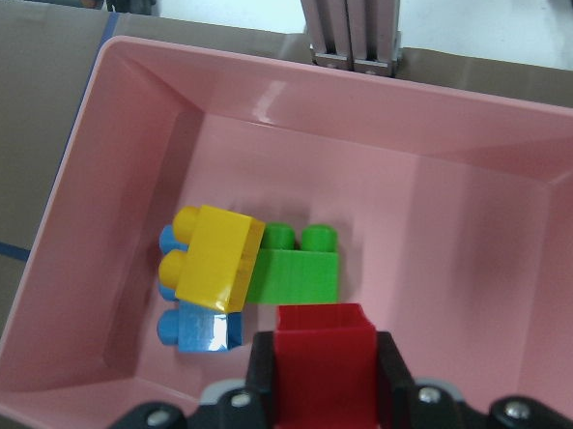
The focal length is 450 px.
From the fingertips, the nearer of the red block at (324,342) and the yellow block at (208,276) is the red block.
